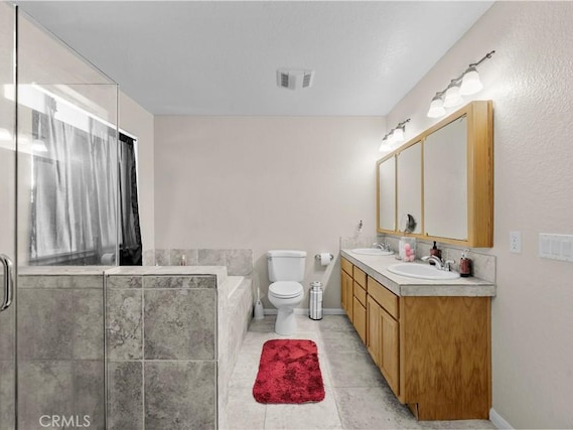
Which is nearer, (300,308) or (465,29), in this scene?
(465,29)

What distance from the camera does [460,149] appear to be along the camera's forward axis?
1873mm

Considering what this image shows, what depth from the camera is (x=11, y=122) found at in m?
0.99

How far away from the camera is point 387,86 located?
9.01 ft

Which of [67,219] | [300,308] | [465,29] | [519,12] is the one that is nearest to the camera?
[67,219]

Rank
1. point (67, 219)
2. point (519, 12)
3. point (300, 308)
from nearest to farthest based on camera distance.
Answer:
point (67, 219), point (519, 12), point (300, 308)

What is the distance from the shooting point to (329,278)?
3.60m

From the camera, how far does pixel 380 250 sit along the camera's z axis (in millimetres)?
3327

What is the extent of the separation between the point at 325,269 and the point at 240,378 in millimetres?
1718

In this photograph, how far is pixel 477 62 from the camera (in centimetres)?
178

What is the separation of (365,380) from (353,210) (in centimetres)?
193

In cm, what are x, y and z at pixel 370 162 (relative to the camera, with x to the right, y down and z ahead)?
(103, -64, 360)

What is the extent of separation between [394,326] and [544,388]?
2.34 ft

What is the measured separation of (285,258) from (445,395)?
2.03m

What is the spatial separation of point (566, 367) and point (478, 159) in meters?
1.09

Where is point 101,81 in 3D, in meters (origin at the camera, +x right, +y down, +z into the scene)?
(-0.89, -0.65, 1.44)

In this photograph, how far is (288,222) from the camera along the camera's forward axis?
3.59 meters

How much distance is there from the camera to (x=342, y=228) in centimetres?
359

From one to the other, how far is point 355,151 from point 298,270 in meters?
1.60

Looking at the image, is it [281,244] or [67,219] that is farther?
[281,244]

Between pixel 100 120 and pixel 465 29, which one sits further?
pixel 465 29

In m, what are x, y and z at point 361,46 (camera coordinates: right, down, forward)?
(0.54, -1.21, 2.11)

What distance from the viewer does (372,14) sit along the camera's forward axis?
1.79 metres
